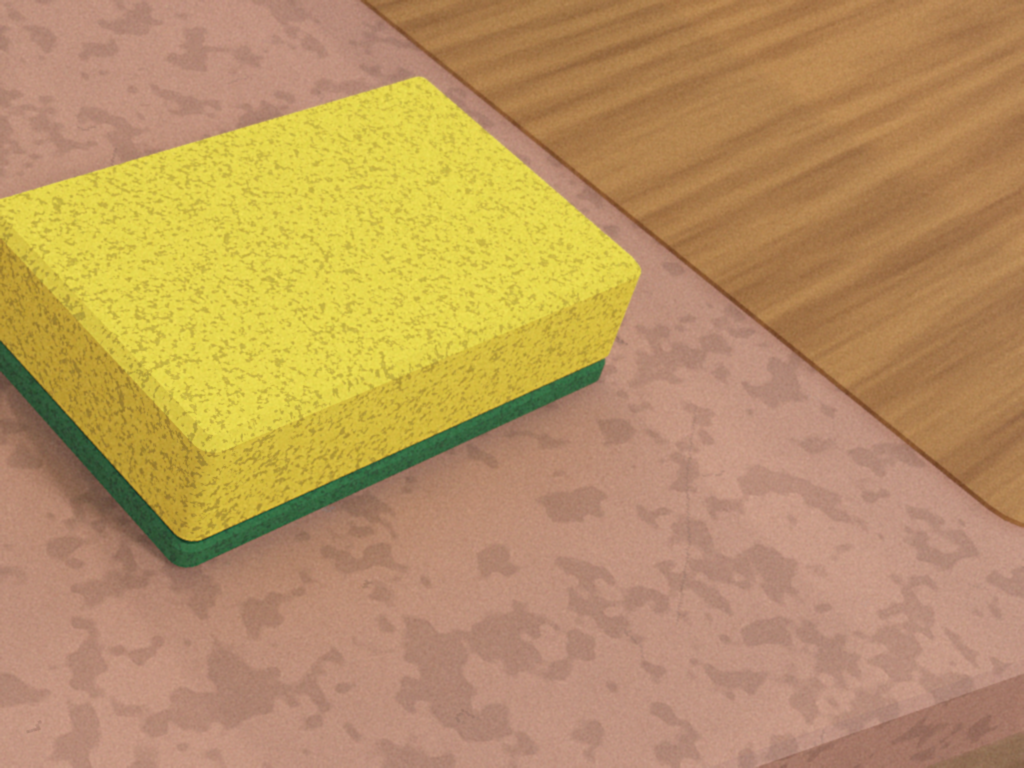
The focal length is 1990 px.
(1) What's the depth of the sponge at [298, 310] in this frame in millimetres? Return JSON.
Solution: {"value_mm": 355}
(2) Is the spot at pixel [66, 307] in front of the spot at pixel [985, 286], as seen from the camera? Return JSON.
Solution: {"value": true}
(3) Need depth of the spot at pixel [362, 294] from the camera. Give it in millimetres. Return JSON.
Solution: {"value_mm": 363}
